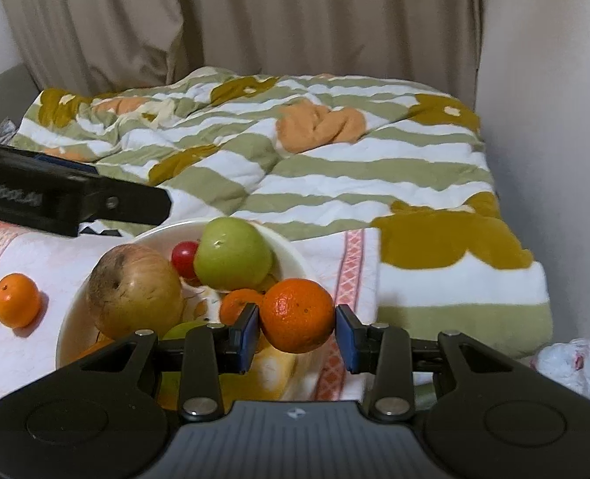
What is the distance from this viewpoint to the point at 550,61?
0.472m

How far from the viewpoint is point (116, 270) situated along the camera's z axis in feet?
0.638

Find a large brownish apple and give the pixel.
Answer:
(134,293)

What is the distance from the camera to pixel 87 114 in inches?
36.51

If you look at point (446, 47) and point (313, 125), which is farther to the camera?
point (446, 47)

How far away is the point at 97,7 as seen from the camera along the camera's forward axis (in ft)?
3.103

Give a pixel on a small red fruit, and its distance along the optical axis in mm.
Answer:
(184,256), 249 mm

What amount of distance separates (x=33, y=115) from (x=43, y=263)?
1.093m

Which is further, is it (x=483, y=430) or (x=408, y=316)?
(x=408, y=316)

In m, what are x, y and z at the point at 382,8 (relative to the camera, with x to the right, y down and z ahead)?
(0.326, -0.850, 0.961)

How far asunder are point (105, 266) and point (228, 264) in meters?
0.088

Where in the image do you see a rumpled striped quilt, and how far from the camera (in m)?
(334, 175), 0.669 m

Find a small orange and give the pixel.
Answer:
(236,304)

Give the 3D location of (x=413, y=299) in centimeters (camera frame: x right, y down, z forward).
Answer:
(13.6, 6.9, 35.6)

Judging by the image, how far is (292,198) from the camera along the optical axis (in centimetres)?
63.0

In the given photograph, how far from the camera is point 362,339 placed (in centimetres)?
10.5

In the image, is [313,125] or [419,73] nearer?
[313,125]

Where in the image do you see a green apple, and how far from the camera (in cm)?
(232, 259), 21.5 cm

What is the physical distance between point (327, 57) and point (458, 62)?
513 millimetres

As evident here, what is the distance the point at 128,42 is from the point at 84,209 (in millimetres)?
1436

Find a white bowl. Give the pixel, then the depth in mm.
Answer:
[67,319], 205 mm

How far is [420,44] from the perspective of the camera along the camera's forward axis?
1042 millimetres

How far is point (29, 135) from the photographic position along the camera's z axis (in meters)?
0.915
